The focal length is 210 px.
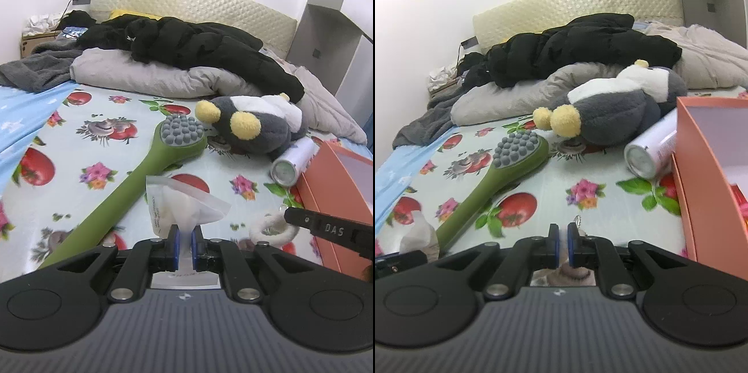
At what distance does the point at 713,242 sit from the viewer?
5.29 inches

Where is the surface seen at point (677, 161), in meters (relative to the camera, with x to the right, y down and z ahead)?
(0.159, -0.033, 0.259)

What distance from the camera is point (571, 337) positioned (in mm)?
40

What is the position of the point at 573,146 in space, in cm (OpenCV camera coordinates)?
(2.2, -7.8, 40.6)

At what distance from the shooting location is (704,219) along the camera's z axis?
0.157 meters

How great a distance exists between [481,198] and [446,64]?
184.8 centimetres

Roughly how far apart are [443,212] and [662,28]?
1153 mm

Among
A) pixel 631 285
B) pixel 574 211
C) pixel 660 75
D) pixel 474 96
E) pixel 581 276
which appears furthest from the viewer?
pixel 474 96

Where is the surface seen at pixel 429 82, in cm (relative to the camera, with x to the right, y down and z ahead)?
(-113.2, -87.5, 141.3)

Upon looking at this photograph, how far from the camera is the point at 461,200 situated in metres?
0.365

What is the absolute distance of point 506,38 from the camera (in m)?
1.448

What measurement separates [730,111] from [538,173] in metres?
0.318

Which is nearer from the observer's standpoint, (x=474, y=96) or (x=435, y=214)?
(x=435, y=214)

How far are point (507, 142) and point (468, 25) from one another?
6.163 ft

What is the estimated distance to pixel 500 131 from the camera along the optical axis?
0.508 m

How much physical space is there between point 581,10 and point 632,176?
66.77 inches

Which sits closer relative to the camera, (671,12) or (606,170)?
(606,170)

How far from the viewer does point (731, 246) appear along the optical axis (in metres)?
0.101

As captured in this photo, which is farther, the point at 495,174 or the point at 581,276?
the point at 495,174

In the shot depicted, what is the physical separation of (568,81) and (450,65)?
1.567 meters

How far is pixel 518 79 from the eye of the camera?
603 millimetres

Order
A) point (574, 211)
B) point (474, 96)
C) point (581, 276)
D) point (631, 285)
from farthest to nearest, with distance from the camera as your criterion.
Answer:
point (474, 96)
point (574, 211)
point (581, 276)
point (631, 285)

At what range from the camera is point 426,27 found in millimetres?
1153
